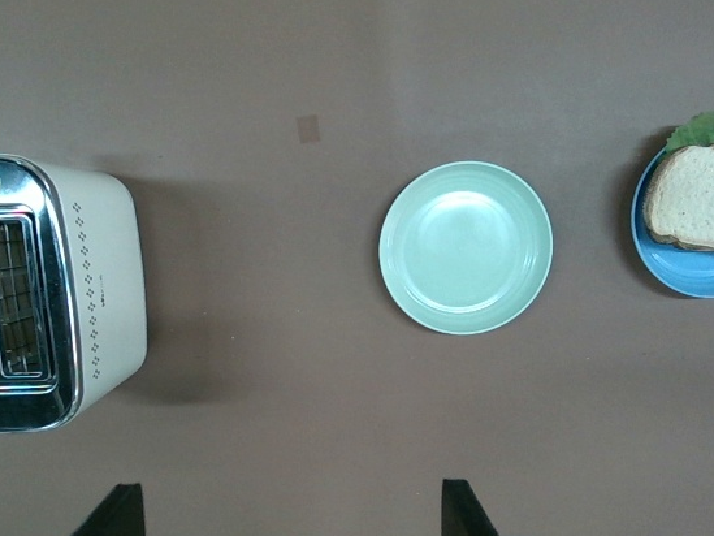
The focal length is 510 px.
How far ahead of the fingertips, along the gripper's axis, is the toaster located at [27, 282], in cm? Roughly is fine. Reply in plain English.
Measured along the approach axis, the fingertips are short of the toaster located at [27, 282] by 31 cm.
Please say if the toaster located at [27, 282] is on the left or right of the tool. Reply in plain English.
Measured against the claw, the toaster located at [27, 282] lies left.
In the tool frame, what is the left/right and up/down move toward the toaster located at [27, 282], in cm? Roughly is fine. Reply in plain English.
The in-plane displacement from the gripper axis to the toaster located at [27, 282] amounts to 27 cm to the left and 5 cm up.
